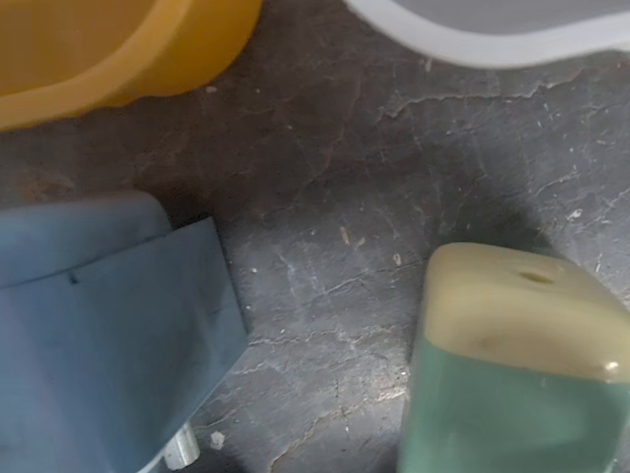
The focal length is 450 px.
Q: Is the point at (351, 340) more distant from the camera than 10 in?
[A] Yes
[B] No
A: [B]
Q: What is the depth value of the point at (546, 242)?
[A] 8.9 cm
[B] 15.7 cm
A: [B]
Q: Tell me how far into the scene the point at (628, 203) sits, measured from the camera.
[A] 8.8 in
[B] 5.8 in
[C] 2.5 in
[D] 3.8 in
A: [B]
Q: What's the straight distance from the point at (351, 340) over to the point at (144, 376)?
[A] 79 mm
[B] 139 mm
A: [A]
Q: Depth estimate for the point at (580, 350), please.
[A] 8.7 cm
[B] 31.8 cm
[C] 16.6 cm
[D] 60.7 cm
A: [A]
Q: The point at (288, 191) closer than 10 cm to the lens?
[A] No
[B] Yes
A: [A]
